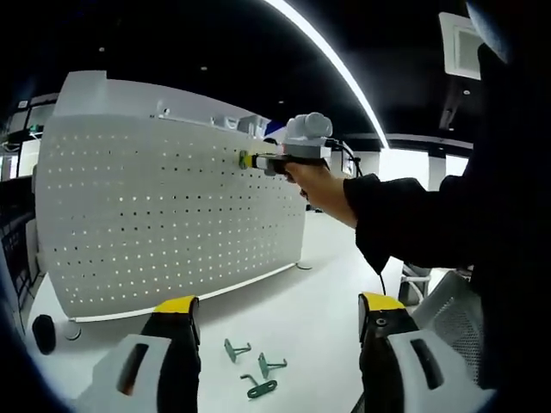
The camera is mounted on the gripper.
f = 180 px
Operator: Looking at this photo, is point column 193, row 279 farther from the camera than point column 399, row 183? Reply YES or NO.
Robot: YES.
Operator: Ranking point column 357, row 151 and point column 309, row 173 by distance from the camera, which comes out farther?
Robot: Point column 357, row 151.
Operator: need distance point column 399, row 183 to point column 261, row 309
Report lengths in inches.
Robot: 14 inches.
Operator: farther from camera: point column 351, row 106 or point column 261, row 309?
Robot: Point column 351, row 106.
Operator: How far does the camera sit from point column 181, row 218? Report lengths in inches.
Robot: 12 inches.
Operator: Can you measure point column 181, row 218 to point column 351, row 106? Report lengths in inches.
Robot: 157 inches.
